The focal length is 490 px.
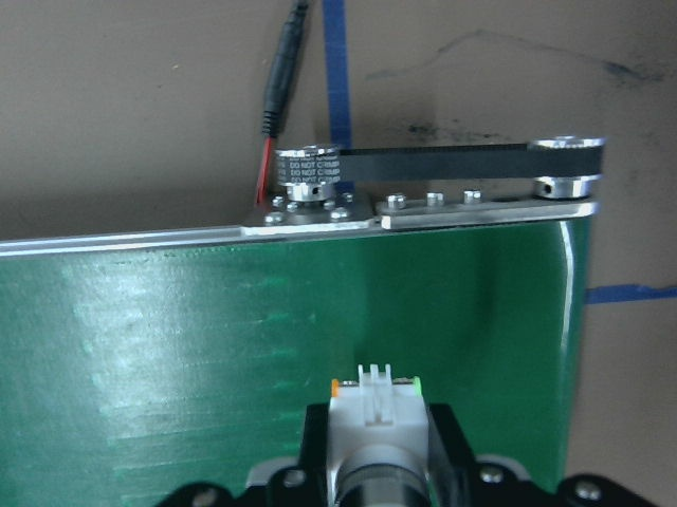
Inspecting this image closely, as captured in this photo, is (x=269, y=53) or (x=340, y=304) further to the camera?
(x=269, y=53)

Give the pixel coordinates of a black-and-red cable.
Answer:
(278, 94)

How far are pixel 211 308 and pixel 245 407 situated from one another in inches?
1.79

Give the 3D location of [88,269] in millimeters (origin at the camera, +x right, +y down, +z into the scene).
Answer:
(-96, 6, 185)

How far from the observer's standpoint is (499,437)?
208 millimetres

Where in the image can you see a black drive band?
[434,163]

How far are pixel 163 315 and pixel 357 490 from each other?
0.108 metres

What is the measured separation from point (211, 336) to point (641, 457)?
27.1 centimetres

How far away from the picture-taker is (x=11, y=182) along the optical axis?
0.235m

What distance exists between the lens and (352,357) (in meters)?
0.197

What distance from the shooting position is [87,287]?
0.614 ft

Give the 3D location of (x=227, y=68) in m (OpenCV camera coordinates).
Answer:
(-0.052, -0.085, 0.223)

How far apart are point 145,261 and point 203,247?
0.93 inches

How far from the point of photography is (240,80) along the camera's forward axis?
22.5cm

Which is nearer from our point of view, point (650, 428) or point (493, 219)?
point (493, 219)

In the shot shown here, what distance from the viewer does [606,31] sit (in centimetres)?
22.5

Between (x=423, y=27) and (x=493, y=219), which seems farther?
(x=423, y=27)

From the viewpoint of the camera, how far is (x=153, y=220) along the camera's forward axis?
24.3 cm

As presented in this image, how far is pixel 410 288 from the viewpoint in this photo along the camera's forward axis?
187 mm
